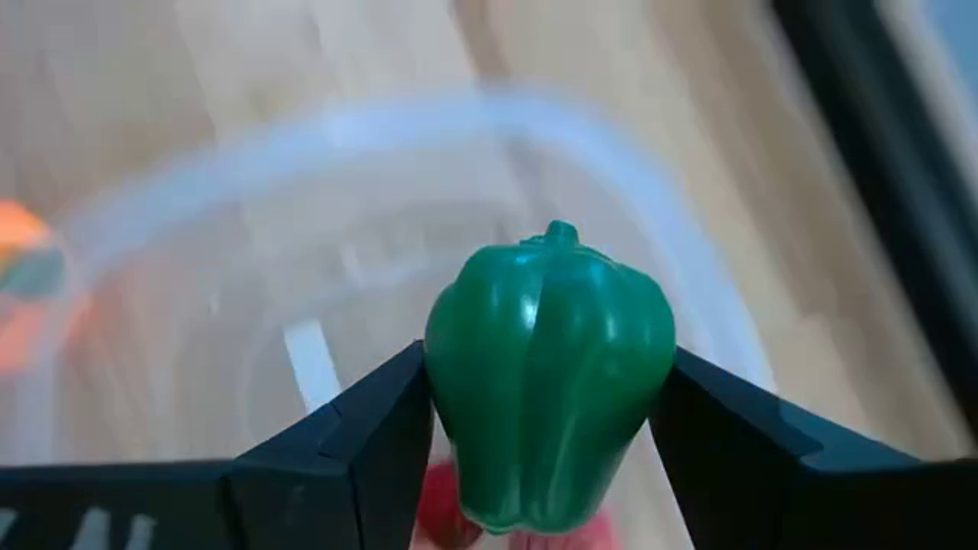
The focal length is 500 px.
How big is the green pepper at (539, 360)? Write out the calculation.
Real span ≈ 5.3 cm
Edges: (462, 505), (598, 252)
Span in the image = √((598 − 462)² + (505 − 252)²) = 287 px
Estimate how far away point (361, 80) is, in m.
0.16
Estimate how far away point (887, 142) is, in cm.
14.5
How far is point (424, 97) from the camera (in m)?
0.16
